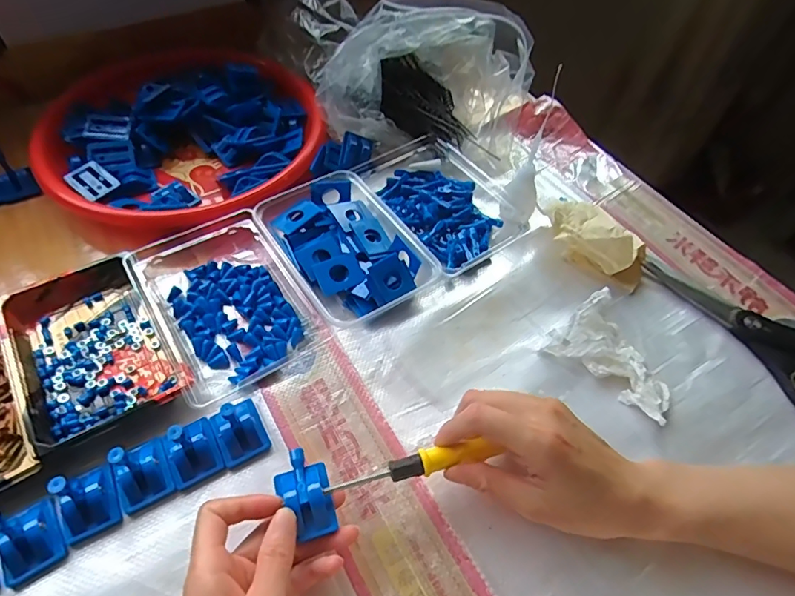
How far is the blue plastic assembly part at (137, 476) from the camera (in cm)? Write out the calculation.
Edges: (116, 447), (135, 512)
Physical size ≈ 4.6 cm
Apparent size = √((135 − 116)² + (512 − 447)²) = 68 px
Focal length ≈ 470 px
Depth = focal length × physical size / apparent size = 470 × 4.6 / 68 = 31.8 cm
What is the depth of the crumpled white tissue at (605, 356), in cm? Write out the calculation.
Edges: (550, 331), (669, 408)
Physical size ≈ 11.4 cm
Apparent size = √((669 − 550)² + (408 − 331)²) = 142 px
Depth = focal length × physical size / apparent size = 470 × 11.4 / 142 = 37.7 cm
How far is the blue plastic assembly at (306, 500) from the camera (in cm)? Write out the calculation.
Edges: (293, 449), (315, 539)
Physical size ≈ 5.9 cm
Apparent size = √((315 − 293)² + (539 − 449)²) = 93 px
Depth = focal length × physical size / apparent size = 470 × 5.9 / 93 = 29.8 cm
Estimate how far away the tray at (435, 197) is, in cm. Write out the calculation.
Edges: (414, 140), (506, 243)
Physical size ≈ 14.5 cm
Apparent size = √((506 − 414)² + (243 − 140)²) = 138 px
Depth = focal length × physical size / apparent size = 470 × 14.5 / 138 = 49.4 cm
